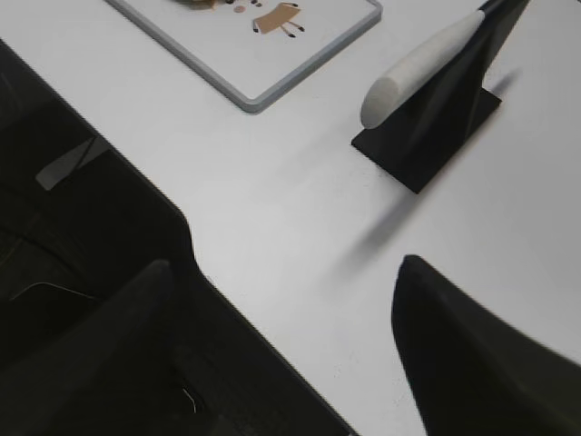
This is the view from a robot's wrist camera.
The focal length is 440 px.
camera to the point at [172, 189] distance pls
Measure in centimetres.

38cm

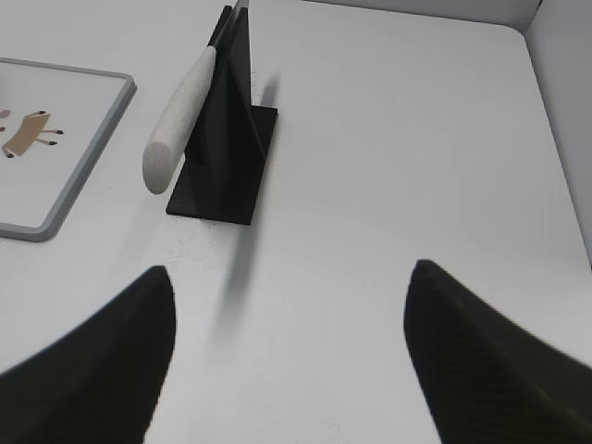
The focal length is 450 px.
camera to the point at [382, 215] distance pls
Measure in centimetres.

43cm

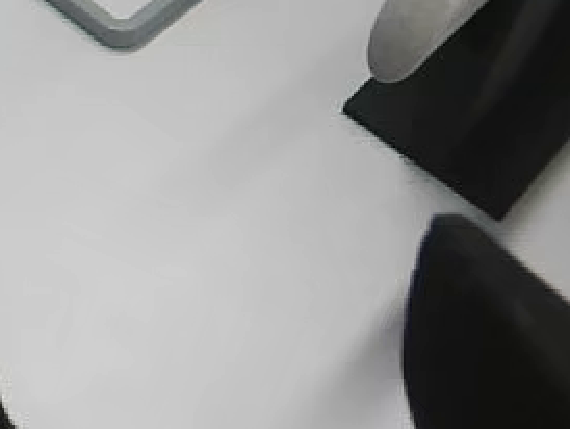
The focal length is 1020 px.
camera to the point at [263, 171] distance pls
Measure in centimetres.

41cm

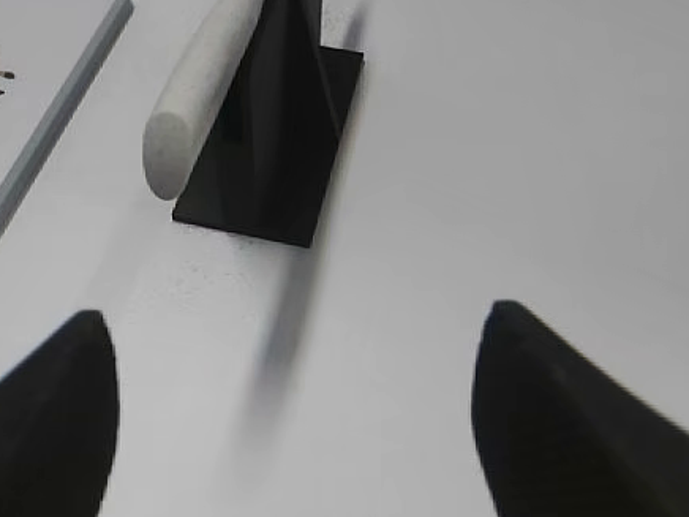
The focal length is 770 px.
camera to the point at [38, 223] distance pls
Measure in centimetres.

41cm

